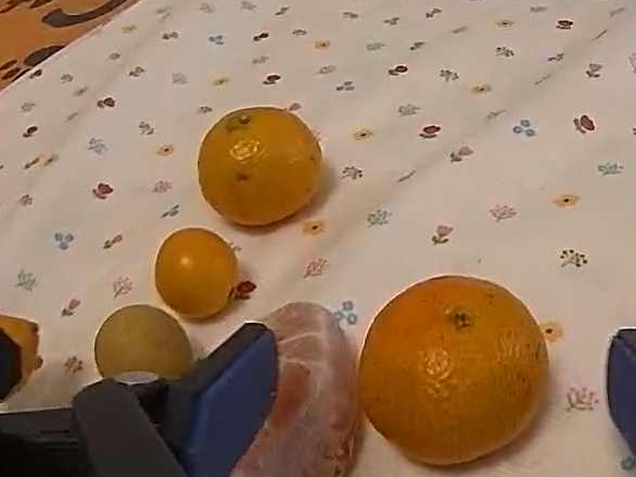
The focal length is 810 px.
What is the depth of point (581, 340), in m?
0.200
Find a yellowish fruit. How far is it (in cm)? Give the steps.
Position in the image: (263, 152)
Opposite edges: (198, 167), (321, 167)
Apparent size = 321 - 198 = 123 px
Real size ~ 4.0 cm
Depth = focal length * real size / apparent size = 810 * 4.0 / 123 = 26.3 cm
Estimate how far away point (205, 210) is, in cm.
26.9
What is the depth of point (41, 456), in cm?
8.0
